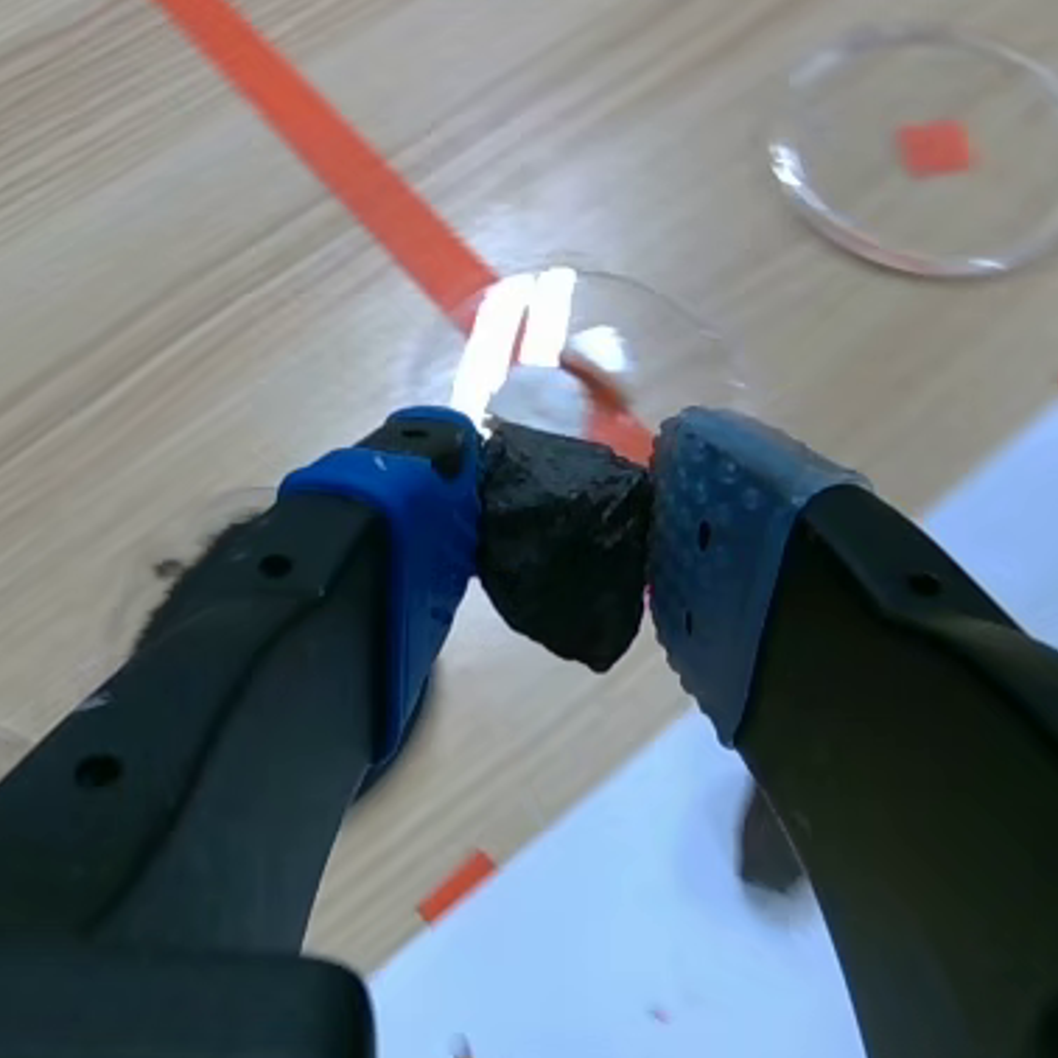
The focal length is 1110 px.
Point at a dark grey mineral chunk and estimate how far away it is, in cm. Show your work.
Pixel: (563, 505)
Edges: (554, 650), (570, 441)
Apparent span = sqrt((570 - 554)^2 + (650 - 441)^2) = 210 px
Real span: about 2.8 cm
Distance = focal length * real span / apparent span = 1110 * 2.8 / 210 = 14.8 cm
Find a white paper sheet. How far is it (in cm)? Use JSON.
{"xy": [614, 967], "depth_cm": 24.2}
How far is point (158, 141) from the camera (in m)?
0.356
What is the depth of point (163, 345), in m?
0.322
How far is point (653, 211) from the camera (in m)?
0.333
